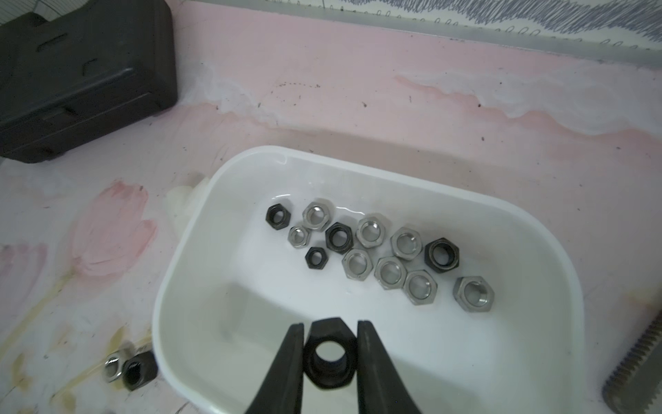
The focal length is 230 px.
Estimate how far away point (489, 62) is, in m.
0.246
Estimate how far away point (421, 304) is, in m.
0.185
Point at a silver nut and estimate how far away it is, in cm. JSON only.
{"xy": [472, 291], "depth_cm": 18.1}
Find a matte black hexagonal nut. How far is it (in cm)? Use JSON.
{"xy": [279, 220], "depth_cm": 22.6}
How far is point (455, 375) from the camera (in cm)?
17.0
